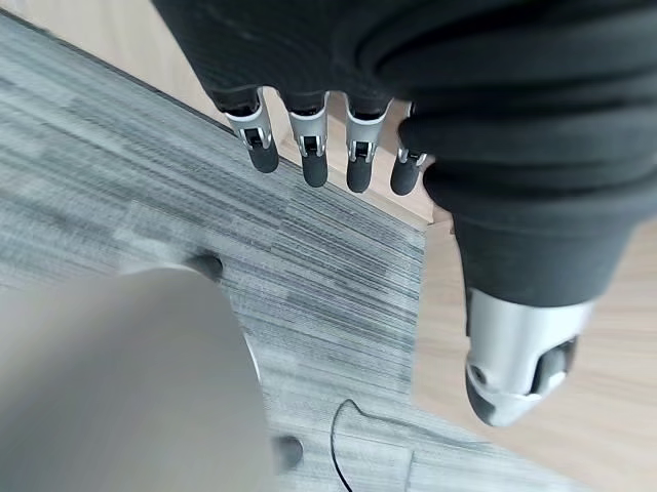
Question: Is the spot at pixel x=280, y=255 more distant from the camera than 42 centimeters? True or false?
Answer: True

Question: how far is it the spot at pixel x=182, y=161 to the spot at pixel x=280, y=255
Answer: Around 24.7 centimeters, point to point.

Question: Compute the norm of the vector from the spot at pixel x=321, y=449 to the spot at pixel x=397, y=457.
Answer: Straight line: 19.5 centimeters.

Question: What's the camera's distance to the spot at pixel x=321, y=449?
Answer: Its depth is about 65.3 centimeters.

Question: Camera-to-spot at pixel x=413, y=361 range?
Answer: The depth is 71.5 centimeters.

